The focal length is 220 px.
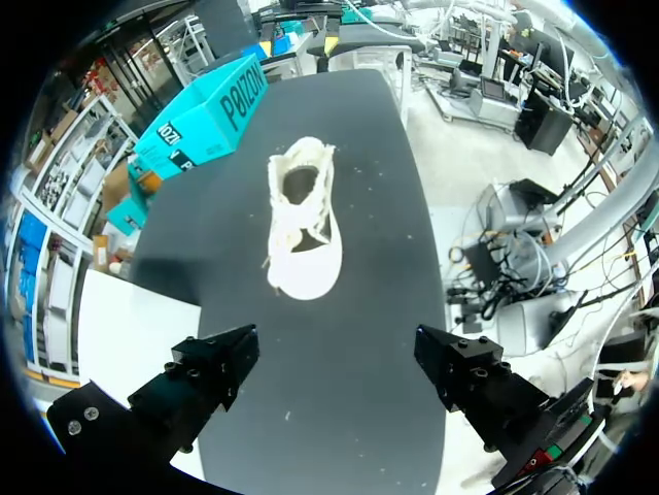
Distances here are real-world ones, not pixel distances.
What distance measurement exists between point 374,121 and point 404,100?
1.182 metres

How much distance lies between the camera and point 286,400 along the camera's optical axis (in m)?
0.236

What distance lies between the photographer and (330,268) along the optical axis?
0.265 metres

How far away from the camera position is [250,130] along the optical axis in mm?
471

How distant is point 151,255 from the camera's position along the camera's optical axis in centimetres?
37.2

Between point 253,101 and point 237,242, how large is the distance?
469 millimetres

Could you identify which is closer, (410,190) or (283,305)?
(283,305)

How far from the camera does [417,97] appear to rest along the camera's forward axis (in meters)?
1.597

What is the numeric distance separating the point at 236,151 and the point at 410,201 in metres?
0.411

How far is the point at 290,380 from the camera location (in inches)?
9.71

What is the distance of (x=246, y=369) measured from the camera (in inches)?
3.29

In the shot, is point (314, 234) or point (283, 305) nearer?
point (314, 234)

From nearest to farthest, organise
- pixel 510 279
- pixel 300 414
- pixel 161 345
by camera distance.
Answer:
pixel 300 414
pixel 161 345
pixel 510 279

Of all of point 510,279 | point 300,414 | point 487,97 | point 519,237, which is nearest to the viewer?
point 300,414

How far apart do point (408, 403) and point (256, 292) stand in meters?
0.259

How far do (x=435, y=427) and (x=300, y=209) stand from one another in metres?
0.325

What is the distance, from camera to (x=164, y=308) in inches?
11.92

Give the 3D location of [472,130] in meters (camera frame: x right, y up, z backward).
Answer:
(1.139, 1.030, -1.346)

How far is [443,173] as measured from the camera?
1.201 metres

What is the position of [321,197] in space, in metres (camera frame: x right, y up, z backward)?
(-0.016, 0.065, -0.246)

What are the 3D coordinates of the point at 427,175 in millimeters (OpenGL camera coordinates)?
(569, 481, -1206)

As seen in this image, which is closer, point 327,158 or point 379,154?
point 327,158

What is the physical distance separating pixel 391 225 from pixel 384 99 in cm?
38.7
